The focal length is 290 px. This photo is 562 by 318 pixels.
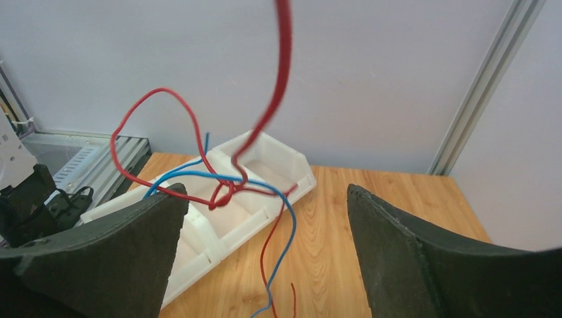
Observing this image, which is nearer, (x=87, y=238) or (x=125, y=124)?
(x=87, y=238)

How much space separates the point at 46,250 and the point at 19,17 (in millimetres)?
737

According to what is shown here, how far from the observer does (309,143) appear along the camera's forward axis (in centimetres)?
68.1

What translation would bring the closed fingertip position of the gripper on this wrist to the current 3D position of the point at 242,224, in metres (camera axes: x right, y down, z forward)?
(-0.052, 0.092, 0.317)

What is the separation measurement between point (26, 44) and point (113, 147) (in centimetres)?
26.4

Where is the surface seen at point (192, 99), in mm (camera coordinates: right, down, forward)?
(-192, -130, 635)

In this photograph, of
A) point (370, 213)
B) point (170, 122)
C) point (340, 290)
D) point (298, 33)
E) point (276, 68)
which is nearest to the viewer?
point (370, 213)

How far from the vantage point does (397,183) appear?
62.8cm

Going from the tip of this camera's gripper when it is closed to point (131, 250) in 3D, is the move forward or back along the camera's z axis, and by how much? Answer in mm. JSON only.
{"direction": "back", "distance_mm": 59}

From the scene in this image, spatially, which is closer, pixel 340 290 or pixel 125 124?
pixel 340 290

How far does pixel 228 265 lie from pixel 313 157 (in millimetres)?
346

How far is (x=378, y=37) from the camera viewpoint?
0.527 metres

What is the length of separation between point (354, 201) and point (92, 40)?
658 millimetres

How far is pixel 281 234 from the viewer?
19.99 inches

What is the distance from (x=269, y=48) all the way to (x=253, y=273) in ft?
1.349

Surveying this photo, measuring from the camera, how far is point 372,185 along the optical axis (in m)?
0.621

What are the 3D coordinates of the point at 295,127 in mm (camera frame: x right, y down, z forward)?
(39, -69, 657)

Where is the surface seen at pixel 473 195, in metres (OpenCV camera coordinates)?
(0.402, 0.078, 0.580)

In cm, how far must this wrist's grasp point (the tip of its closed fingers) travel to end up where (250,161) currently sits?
51.5

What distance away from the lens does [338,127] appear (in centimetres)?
64.8

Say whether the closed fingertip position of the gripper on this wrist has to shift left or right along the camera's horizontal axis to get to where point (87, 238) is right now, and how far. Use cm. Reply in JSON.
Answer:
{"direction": "left", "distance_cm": 4.7}

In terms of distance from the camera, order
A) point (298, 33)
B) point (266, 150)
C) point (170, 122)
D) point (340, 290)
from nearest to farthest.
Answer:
point (340, 290)
point (298, 33)
point (266, 150)
point (170, 122)

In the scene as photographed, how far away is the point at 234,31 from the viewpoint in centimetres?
54.2

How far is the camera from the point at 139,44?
57.1 cm

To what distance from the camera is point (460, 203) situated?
1.932 feet

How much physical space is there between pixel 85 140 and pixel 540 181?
0.914 m

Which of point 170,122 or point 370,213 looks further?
point 170,122
